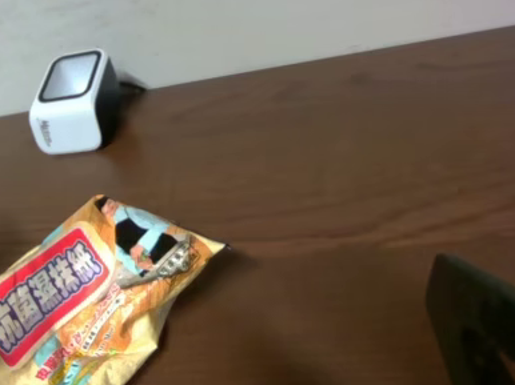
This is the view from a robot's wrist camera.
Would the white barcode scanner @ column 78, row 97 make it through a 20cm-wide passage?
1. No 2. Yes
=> 2.
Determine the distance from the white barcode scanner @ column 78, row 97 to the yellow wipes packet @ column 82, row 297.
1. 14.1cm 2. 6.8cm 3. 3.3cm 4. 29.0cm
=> 4.
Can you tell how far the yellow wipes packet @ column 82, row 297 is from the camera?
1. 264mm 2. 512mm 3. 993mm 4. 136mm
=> 1.
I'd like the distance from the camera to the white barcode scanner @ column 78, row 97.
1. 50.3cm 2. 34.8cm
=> 1.
